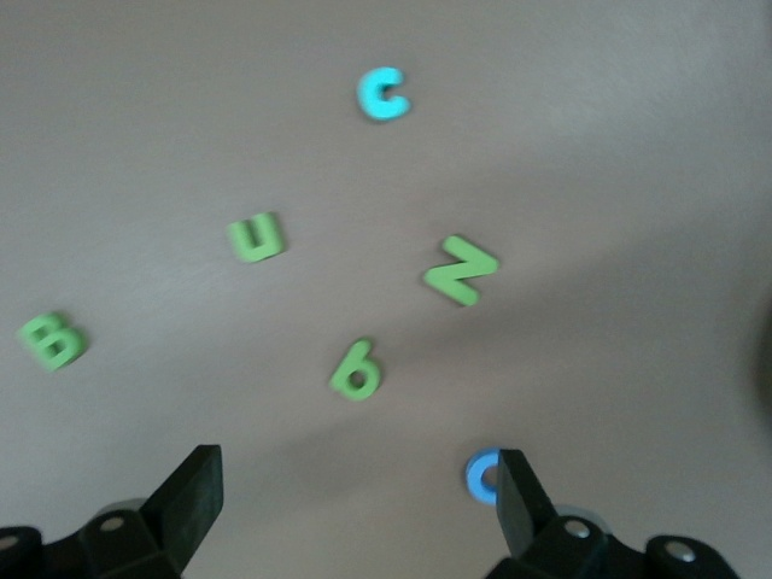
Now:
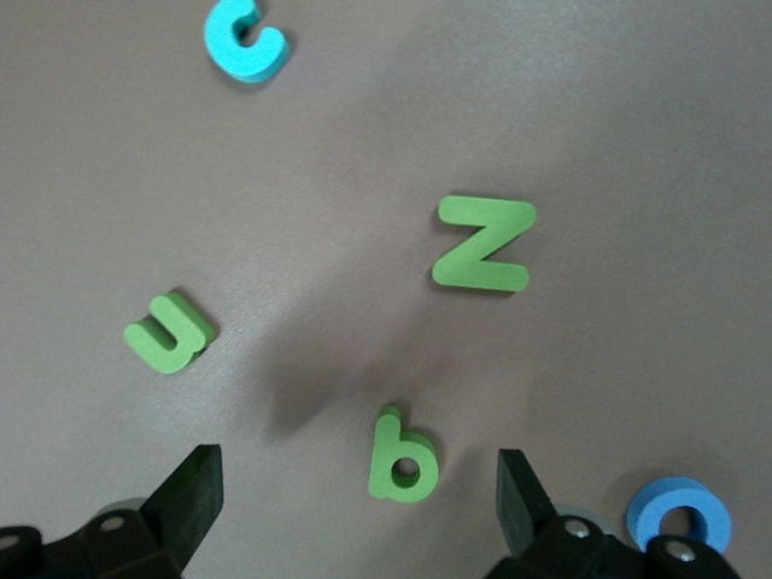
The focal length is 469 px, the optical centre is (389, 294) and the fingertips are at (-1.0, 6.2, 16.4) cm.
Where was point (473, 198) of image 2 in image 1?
[467, 243]
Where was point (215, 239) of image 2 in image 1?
[308, 193]
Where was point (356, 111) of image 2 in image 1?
[429, 161]
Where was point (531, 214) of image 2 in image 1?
[494, 266]
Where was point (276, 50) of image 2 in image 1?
[400, 109]
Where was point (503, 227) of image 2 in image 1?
[476, 267]
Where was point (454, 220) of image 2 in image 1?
[450, 250]
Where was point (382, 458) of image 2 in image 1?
[346, 367]
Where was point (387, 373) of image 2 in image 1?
[371, 320]
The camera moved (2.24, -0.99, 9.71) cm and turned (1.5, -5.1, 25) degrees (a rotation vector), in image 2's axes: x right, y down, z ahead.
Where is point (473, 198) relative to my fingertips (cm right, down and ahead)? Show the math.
Match in image 1: (467, 243)
Lens distortion: small
Corrected for the turn = (467, 243) rotated by (-1.5, 5.1, -25) degrees = (482, 217)
Shift in y = 217 − 198 = 19 px
Pixels from centre = 217 − 294 = -77 px
Depth = (focal length × move down − pixels from centre × move ahead) / shift = (469 × (-0.99) − (-77) × 9.71) / 19 = (-464.31 − (-747.67)) / 19 = 283.36 / 19 = 14.9 cm
Right of the camera = (x − centre x) × depth / focal length = (473 − 389) × 14.9 / 469 = 2.7 cm
Down from the camera = (y − centre y) × depth / focal length = (198 − 294) × 14.9 / 469 = -3.0 cm
From the fingertips = (right, down, depth) − fingertips = (2.7, -3.0, 14.9) − (-1.0, 6.2, 16.4) = (3.7, -9.2, -1.5) cm
Between the fingers? no
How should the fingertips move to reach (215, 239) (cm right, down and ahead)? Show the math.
Match in image 1: (308, 193)
Lens distortion: small
Corrected for the turn = (308, 193) rotated by (-1.5, 5.1, -25) degrees = (318, 241)
Shift in x = 318 − 215 = 103 px
Pixels from centre = 318 − 389 = -71 px
Depth = (focal length × move right − pixels from centre × move ahead) / shift = (469 × 2.24 − (-71) × 9.71) / 103 = (1050.56 − (-689.41)) / 103 = 1739.97 / 103 = 16.9 cm
Right of the camera = (x − centre x) × depth / focal length = (215 − 389) × 16.9 / 469 = -6.3 cm
Down from the camera = (y − centre y) × depth / focal length = (239 − 294) × 16.9 / 469 = -2.0 cm
From the fingertips = (right, down, depth) − fingertips = (-6.3, -2.0, 16.9) − (-1.0, 6.2, 16.4) = (-5.3, -8.2, 0.5) cm
Between the fingers? no
